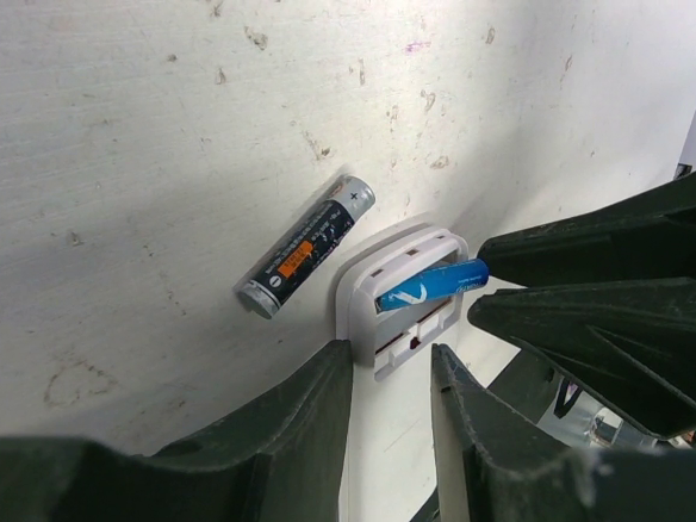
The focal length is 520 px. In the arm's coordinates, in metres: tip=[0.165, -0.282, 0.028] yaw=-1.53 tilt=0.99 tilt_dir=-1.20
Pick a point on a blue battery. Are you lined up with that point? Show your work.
Blue battery: at (437, 283)
Going straight down, the gripper lands at: (373, 342)
Error right in the image ≈ 0.026 m
Error up in the image ≈ 0.008 m
Image right, in the arm's axes = (cos(yaw), sin(yaw)) = (cos(-1.53), sin(-1.53)) = (0.041, -0.999)
Image up, in the arm's axes = (-sin(yaw), cos(yaw)) = (0.999, 0.041)
Move = error right × image right + error up × image up = 0.026 × (0.041, -0.999) + 0.008 × (0.999, 0.041) = (0.009, -0.026) m
New position = tip + move = (0.165, -0.282) + (0.009, -0.026) = (0.174, -0.308) m
Distance to move = √(0.009² + (-0.026)²) = 0.028 m
Lined up (within 0.02 m)? 0.028 ≥ 0.02, so no
